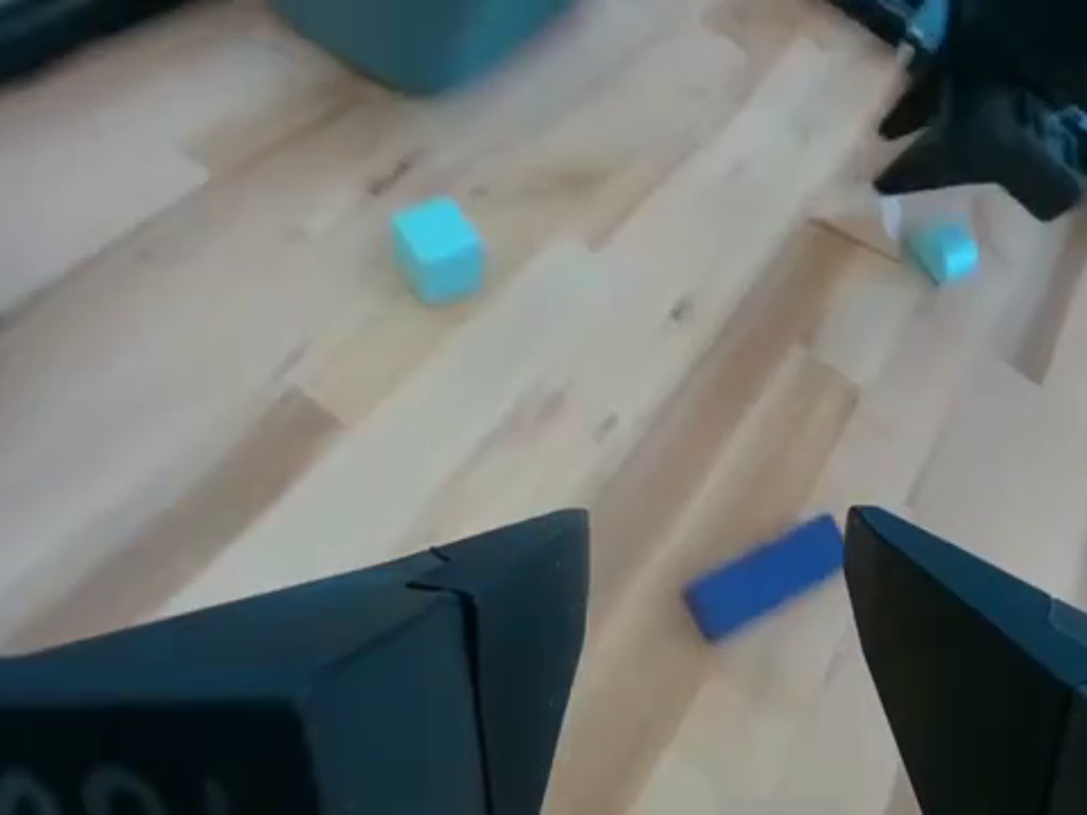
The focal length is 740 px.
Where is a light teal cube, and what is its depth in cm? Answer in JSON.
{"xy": [440, 241], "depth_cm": 31.9}
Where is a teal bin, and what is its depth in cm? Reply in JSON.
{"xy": [424, 44], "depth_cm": 35.5}
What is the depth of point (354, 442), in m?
0.298
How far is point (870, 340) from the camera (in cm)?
40.0
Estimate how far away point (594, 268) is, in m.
0.371
